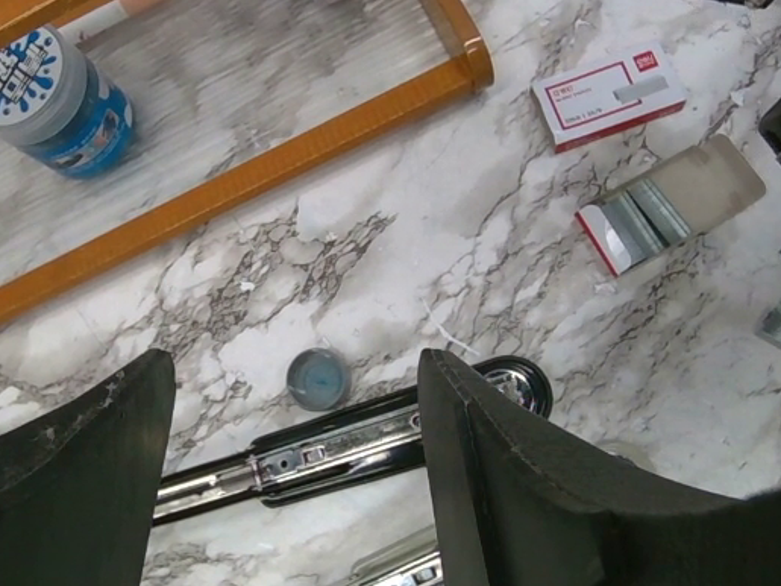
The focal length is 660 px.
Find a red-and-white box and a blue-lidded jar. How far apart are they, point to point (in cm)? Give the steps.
Red-and-white box: pixel (599, 99), depth ≈ 34.3 cm
Blue-lidded jar: pixel (41, 99), depth ≈ 33.0 cm
Gap across the image ≈ 28.7 cm
Depth gap = 34.3 − 33.0 = 1.3 cm
Straight-line distance = √(gap across the image² + depth gap²) = √(28.7² + 1.3²) = 28.7 cm
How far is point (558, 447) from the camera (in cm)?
8.9
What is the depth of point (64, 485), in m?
0.083
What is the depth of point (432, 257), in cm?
35.6
